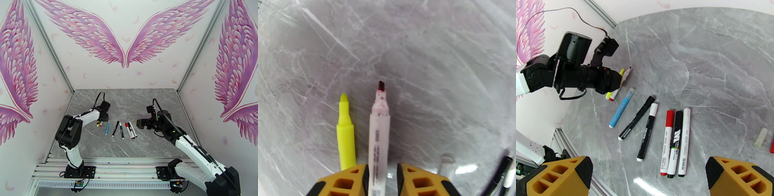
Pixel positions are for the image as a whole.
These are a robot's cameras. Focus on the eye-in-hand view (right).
Should the hand be moved left or right to match up with the thin black pen at (636,117)?
=> Looks like left.
Sideways move to line up with the blue pen at (622,108), please. [mm]
=> Maybe 79 mm to the left.
What's the depth to the black-and-white pen at (648,131)? [mm]
=> Looks like 313 mm.
